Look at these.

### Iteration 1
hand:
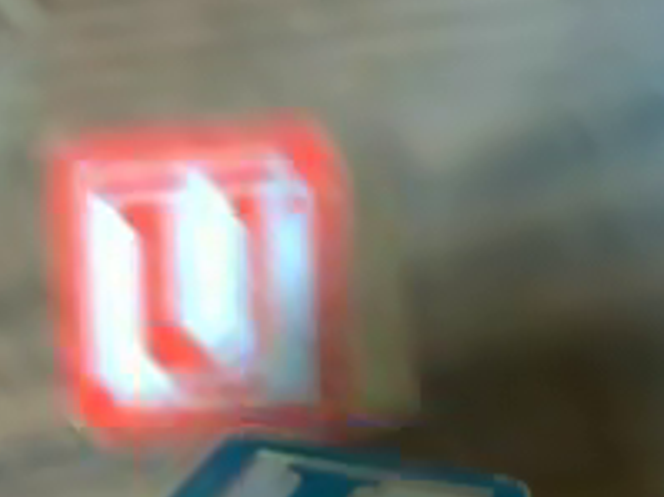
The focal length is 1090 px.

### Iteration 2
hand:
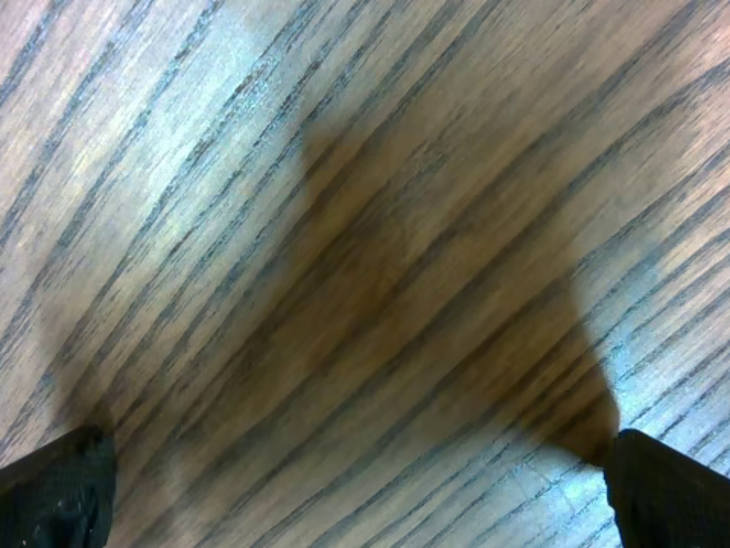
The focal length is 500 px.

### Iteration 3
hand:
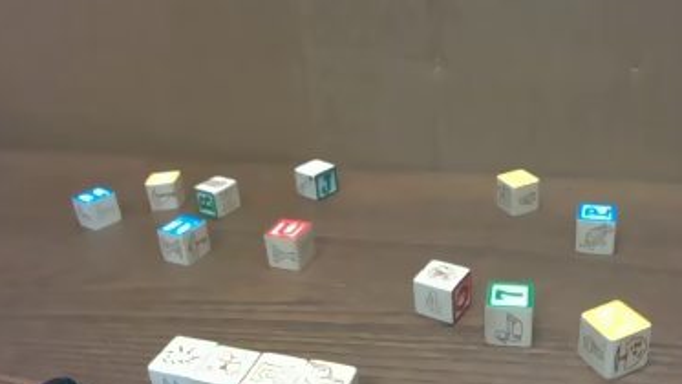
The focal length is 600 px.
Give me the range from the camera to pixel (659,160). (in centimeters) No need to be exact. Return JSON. {"value_cm": 55}
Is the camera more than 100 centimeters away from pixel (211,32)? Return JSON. {"value": false}
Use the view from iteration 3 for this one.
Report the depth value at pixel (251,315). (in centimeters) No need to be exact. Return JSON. {"value_cm": 44}
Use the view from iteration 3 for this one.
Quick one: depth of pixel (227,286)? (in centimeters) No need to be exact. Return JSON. {"value_cm": 48}
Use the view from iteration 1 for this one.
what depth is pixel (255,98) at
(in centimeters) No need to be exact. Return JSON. {"value_cm": 14}
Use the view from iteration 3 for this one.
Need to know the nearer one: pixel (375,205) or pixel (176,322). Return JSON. {"value": "pixel (176,322)"}
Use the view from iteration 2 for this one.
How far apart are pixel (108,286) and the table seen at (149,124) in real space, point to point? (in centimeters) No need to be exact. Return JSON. {"value_cm": 3}
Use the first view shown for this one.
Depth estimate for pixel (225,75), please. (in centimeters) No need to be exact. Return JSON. {"value_cm": 14}
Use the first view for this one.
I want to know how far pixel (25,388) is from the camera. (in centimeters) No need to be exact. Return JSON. {"value_cm": 15}
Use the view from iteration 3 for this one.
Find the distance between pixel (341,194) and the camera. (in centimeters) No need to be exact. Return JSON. {"value_cm": 62}
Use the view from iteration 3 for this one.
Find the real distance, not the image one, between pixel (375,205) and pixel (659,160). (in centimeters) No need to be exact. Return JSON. {"value_cm": 28}
